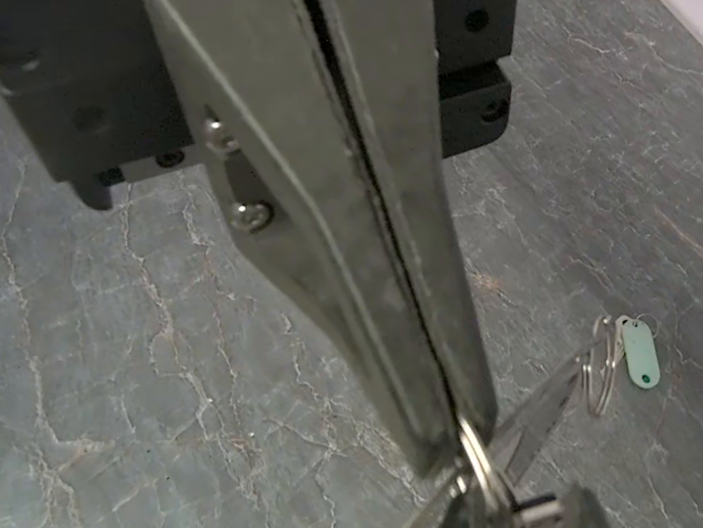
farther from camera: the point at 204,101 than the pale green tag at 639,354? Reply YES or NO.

NO.

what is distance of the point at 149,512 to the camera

Approx. 416 mm.

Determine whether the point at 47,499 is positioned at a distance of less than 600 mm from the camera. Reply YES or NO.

YES.

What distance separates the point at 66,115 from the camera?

Approx. 125 mm.

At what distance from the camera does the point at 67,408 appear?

Approx. 451 mm.

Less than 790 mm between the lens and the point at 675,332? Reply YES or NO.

YES.

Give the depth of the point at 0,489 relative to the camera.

Approx. 429 mm.

